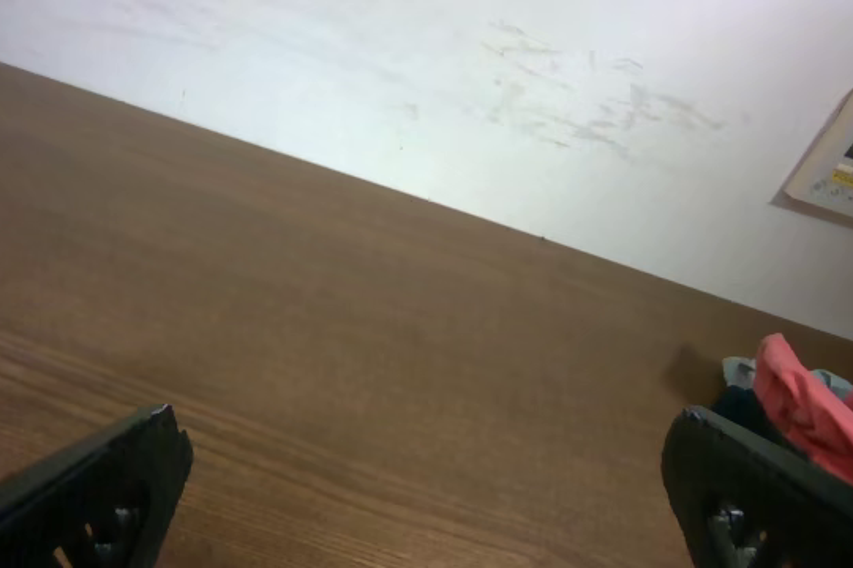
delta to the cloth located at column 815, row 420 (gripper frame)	Right: 255 mm, then down: 149 mm, then forward: 194 mm
